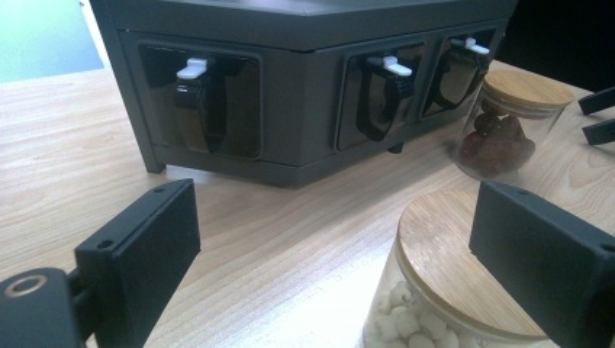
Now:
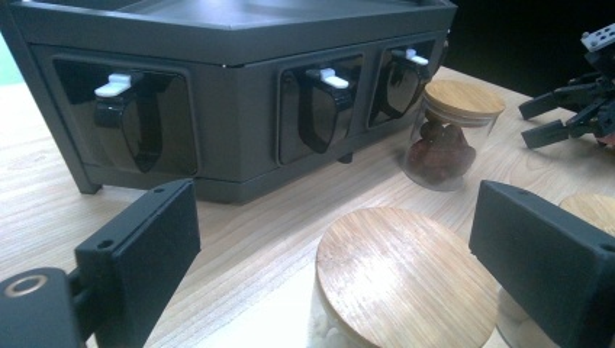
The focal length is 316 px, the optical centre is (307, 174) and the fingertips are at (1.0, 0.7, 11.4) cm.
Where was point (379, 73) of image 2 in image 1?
[437, 62]
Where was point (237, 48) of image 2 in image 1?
[308, 34]
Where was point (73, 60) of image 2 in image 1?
[156, 45]
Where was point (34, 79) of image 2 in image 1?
[119, 63]
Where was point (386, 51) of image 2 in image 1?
[446, 40]
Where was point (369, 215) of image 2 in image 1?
[444, 197]
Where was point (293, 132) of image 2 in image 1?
[352, 119]
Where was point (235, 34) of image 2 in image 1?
[308, 19]
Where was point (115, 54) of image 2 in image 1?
[195, 39]
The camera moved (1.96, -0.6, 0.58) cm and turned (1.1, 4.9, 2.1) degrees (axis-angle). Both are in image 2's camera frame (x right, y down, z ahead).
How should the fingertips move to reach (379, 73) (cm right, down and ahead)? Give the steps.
Same point in image 1: (437, 62)
Lens distortion: small
With the camera's turn undone = (437, 62) rotated by (-1.1, -4.9, -2.1) degrees = (402, 68)
Shift in x = 402 - 379 = 23 px
Pixels from centre = 402 - 307 = 95 px
Depth = (focal length * move right - pixels from centre * move ahead) / shift = (316 * 1.96 - 95 * 0.58) / 23 = (619.36 - 55.1) / 23 = 564.26 / 23 = 24.5 cm
Right of the camera = (x - centre x) * depth / focal length = (379 - 307) * 24.5 / 316 = 5.6 cm
Down from the camera = (y - centre y) * depth / focal length = (73 - 174) * 24.5 / 316 = -7.8 cm
From the fingertips = (right, down, depth) - fingertips = (5.6, -7.8, 24.5) - (1.0, 0.7, 11.4) = (4.6, -8.5, 13.1) cm
Would closing now pinch that exact spot? no
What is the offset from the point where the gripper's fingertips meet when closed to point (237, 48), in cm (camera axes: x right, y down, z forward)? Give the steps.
Same point in image 1: (308, 34)
Lens distortion: small
With the camera's turn undone = (308, 34) rotated by (-1.1, -4.9, -2.1) degrees = (276, 41)
Shift in x = 276 - 237 = 39 px
Pixels from centre = 276 - 307 = -31 px
Depth = (focal length * move right - pixels from centre * move ahead) / shift = (316 * 1.96 - (-31) * 0.58) / 39 = (619.36 - (-17.98)) / 39 = 637.34 / 39 = 16.3 cm
Right of the camera = (x - centre x) * depth / focal length = (237 - 307) * 16.3 / 316 = -3.6 cm
Down from the camera = (y - centre y) * depth / focal length = (48 - 174) * 16.3 / 316 = -6.5 cm
From the fingertips = (right, down, depth) - fingertips = (-3.6, -6.5, 16.3) - (1.0, 0.7, 11.4) = (-4.6, -7.2, 4.9) cm
Would closing now pinch that exact spot? no
